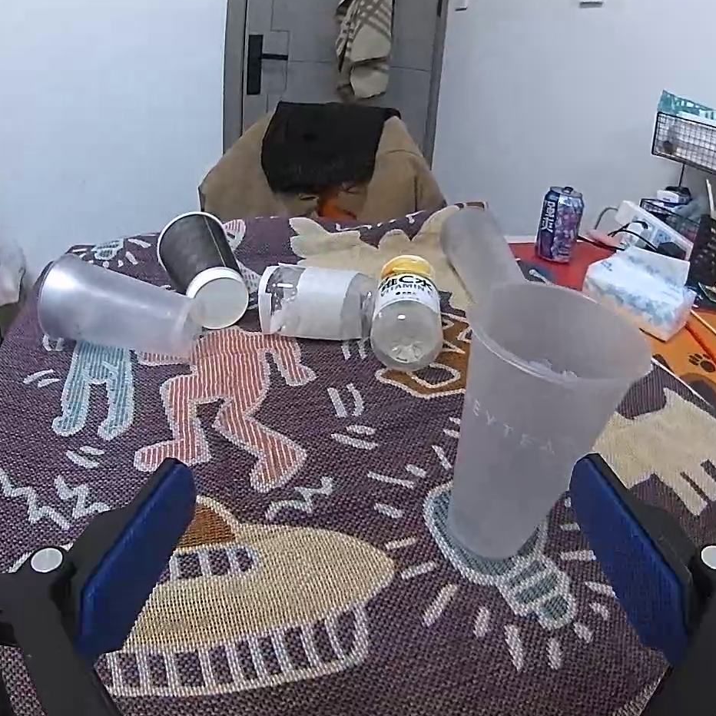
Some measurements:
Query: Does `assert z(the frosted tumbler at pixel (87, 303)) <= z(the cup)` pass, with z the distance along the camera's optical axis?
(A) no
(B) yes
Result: B
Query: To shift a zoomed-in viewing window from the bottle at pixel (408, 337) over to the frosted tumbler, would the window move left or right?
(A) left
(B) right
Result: A
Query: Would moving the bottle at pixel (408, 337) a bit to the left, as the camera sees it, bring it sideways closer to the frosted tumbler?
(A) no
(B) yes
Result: B
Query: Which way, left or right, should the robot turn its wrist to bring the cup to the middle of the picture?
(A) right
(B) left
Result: A
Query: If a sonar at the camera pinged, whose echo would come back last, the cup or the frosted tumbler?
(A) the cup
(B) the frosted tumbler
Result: A
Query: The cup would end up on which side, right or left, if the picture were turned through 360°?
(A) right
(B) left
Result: A
